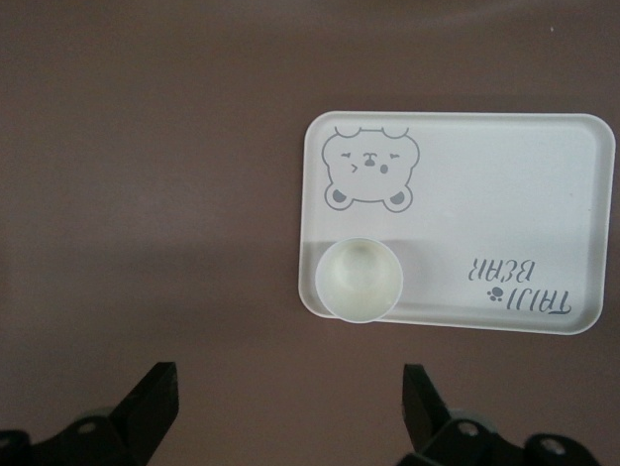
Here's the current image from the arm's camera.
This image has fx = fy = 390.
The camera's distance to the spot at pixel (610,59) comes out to 0.378 m.
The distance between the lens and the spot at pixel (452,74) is 0.400 m.
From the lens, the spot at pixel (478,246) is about 0.398 m away.
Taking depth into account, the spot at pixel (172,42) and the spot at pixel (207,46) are 0.043 m apart.
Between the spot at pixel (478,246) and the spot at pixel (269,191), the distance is 0.232 m.
